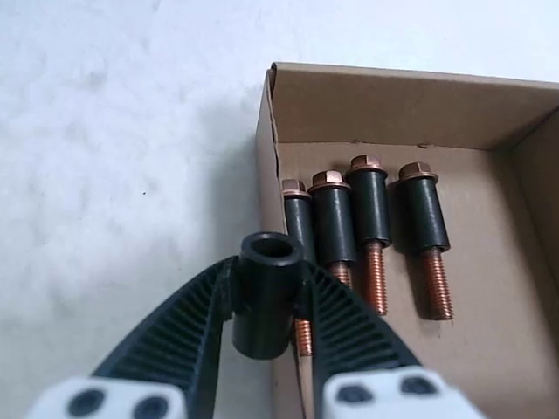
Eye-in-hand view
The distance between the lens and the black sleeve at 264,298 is 0.12 meters.
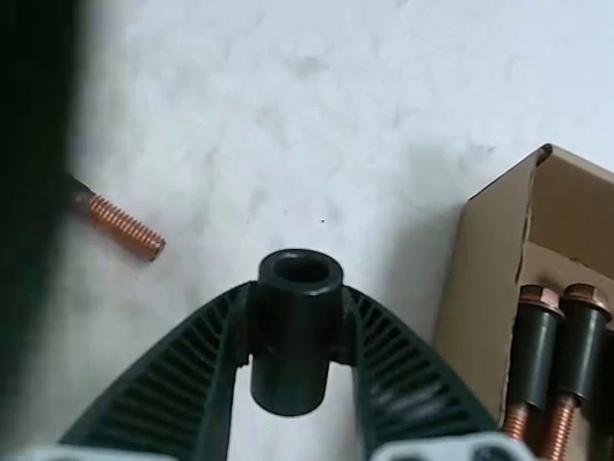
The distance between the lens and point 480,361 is 0.16 meters.
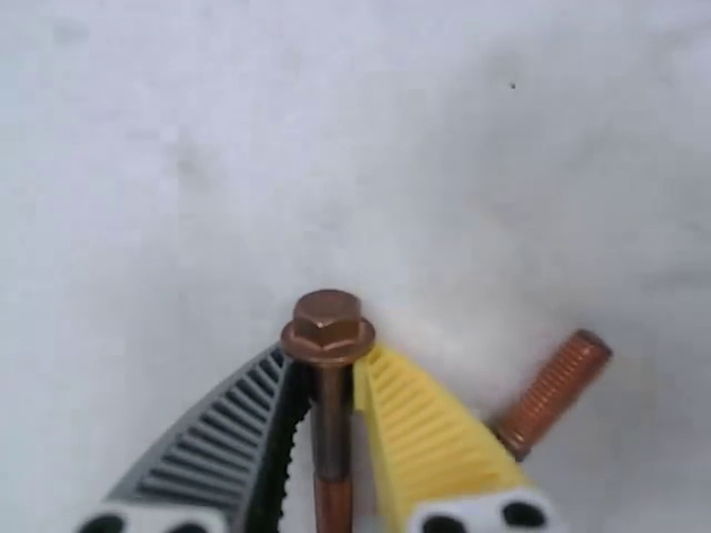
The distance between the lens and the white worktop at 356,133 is 0.11 meters.
